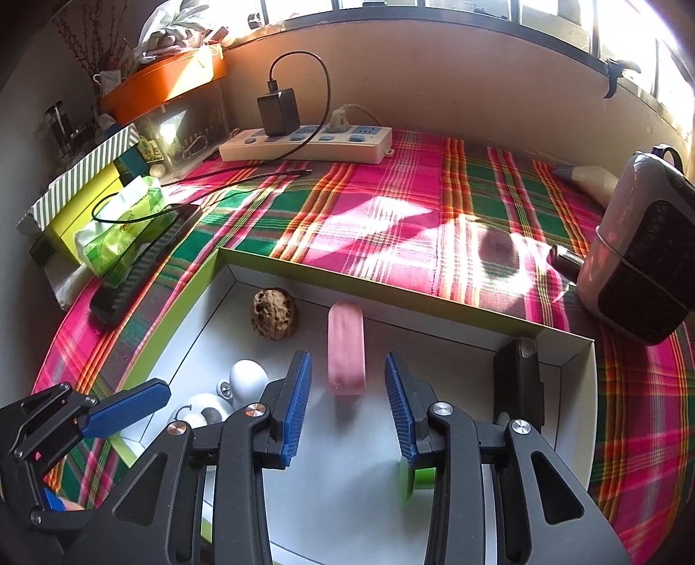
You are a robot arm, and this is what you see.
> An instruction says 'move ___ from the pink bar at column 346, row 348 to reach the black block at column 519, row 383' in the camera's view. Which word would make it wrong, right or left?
left
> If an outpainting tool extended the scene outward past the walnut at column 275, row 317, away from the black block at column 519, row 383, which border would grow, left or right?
left
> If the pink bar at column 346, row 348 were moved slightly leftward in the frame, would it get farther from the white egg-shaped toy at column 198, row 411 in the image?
no
